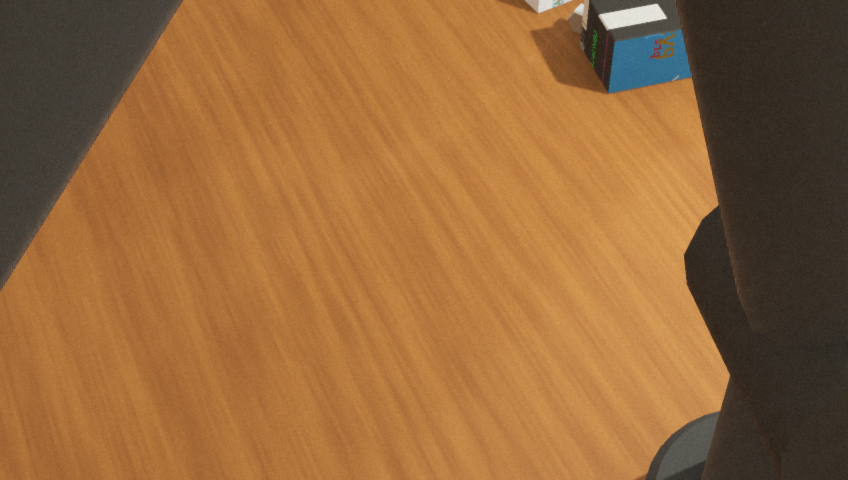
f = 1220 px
pixel <309, 180> distance from viewpoint - 25.6 in.
farther from lens, pixel <729, 148> or pixel <778, 378> - Pixel <778, 378>.
measured depth of pixel <260, 473> - 20.8 in.
est. distance pixel <778, 378> to pixel <729, 148> - 3.6 in.
pixel <475, 105> depth value - 27.2 in.
pixel <27, 239> to pixel <309, 180> straight line - 19.2 in.
